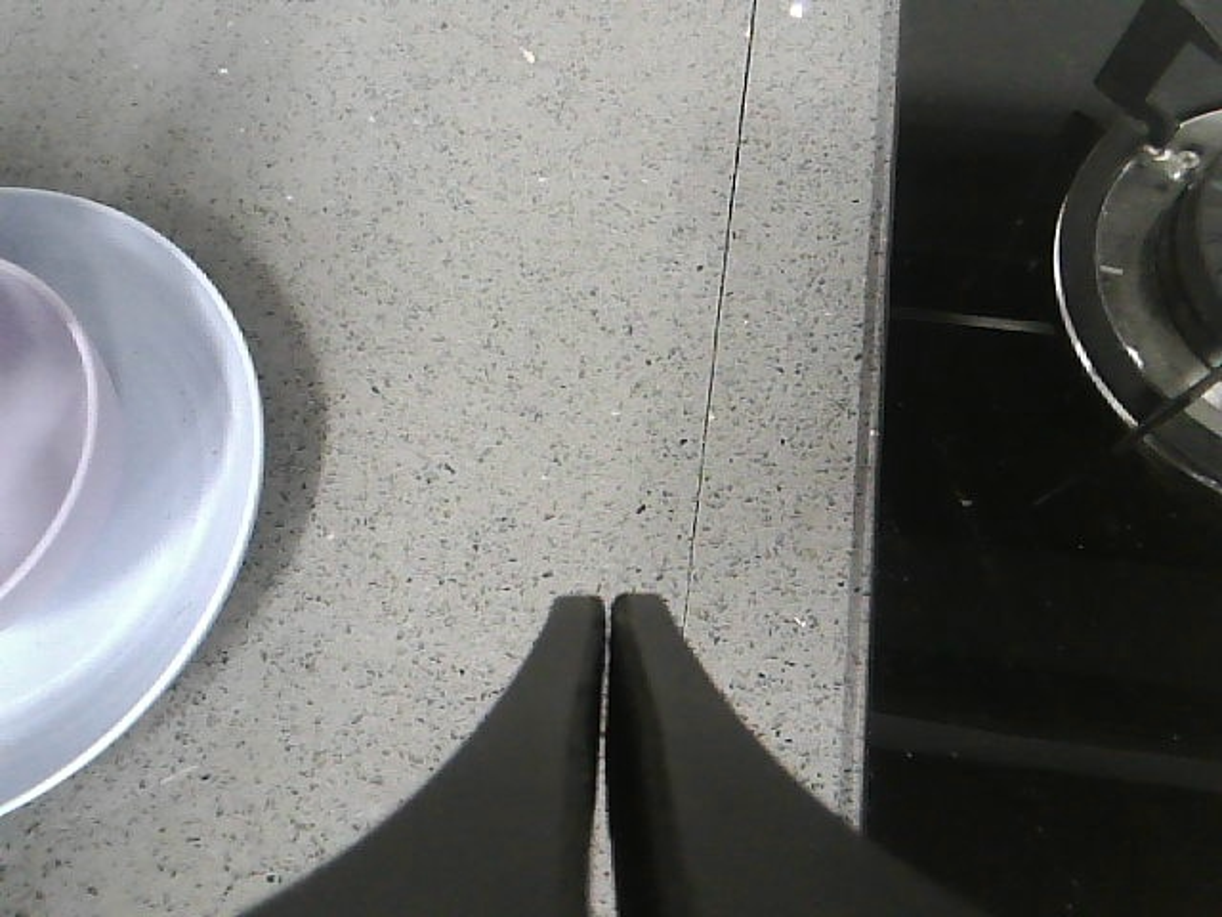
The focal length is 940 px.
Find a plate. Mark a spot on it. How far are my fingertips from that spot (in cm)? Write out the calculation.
Where the fingertips would meet: pixel (613, 663), depth ≈ 12.0 cm
Plate: pixel (86, 660), depth ≈ 30.6 cm
Ahead = object depth - fingertip depth = 30.6 - 12.0 = 18.6 cm
Right of the fingertips ≈ -17.0 cm
Down from the fingertips ≈ 4.5 cm
Straight-line distance = √(ahead² + right² + down²) = √(18.6² + (-17.0)² + 4.5²) = 25.6 cm
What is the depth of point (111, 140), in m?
0.392
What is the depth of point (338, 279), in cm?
36.4
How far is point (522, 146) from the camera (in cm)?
38.4
